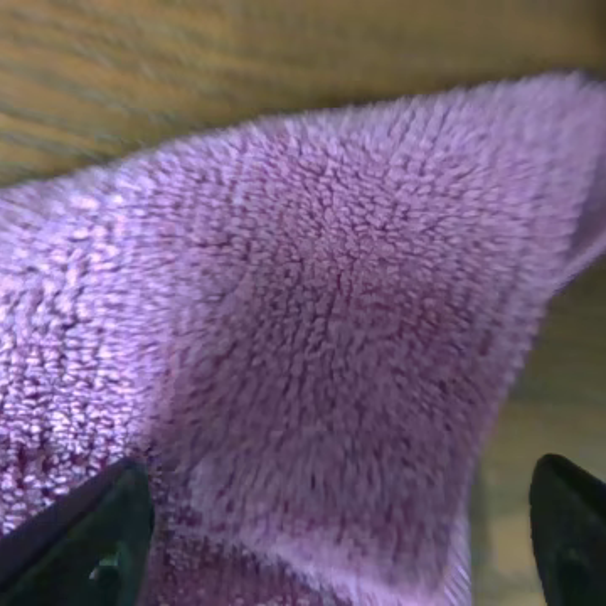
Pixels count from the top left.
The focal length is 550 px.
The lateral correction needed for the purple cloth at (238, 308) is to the left.
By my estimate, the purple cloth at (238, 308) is 11.8 centimetres from the camera.
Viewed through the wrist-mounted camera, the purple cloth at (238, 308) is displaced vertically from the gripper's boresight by 2.1 centimetres up.
